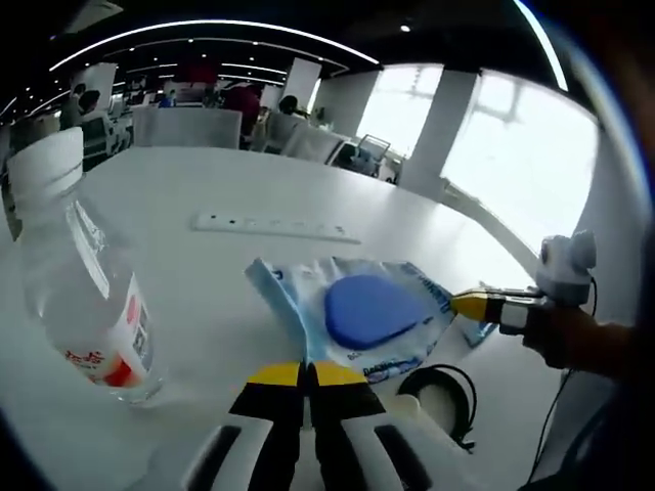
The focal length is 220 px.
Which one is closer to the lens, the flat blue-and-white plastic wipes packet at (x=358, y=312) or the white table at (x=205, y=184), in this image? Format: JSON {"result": "flat blue-and-white plastic wipes packet"}
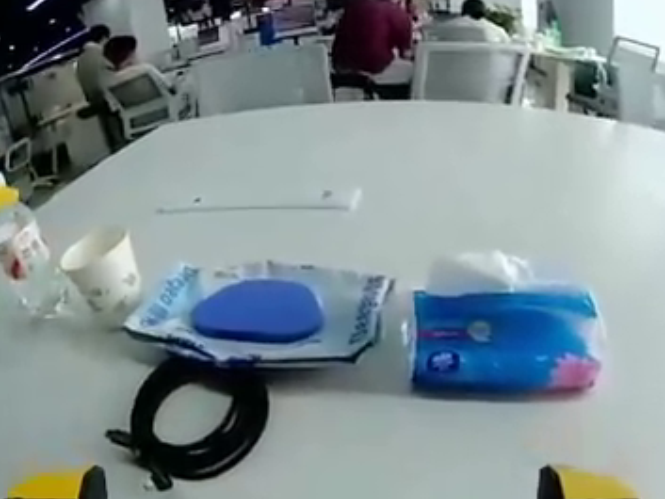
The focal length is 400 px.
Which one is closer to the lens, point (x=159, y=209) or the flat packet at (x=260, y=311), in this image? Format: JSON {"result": "flat packet at (x=260, y=311)"}
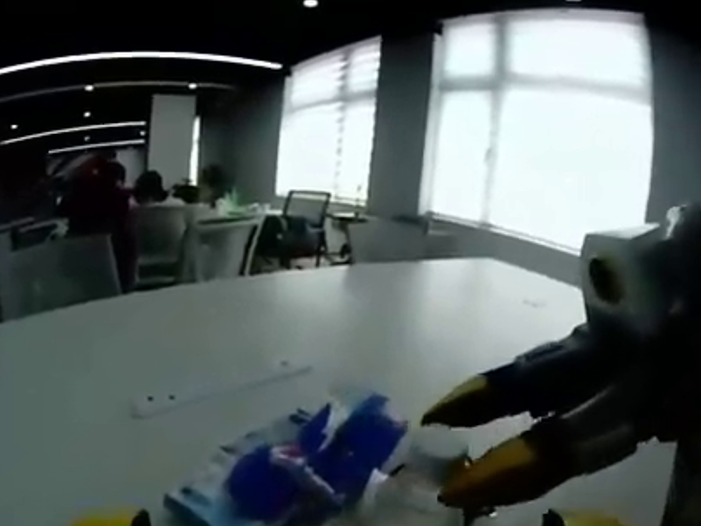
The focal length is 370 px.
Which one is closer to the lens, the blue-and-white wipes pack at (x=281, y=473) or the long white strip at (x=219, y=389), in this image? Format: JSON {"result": "blue-and-white wipes pack"}
